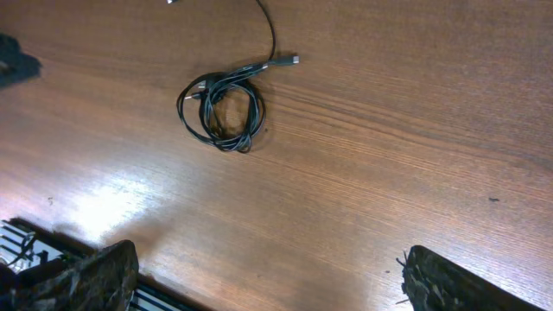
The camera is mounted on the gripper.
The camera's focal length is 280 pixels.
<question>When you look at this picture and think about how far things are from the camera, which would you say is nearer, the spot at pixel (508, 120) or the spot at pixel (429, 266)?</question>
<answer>the spot at pixel (429, 266)</answer>
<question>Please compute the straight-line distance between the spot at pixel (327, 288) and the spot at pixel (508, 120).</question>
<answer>29.2 cm</answer>
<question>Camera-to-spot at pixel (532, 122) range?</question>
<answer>29.6 cm</answer>
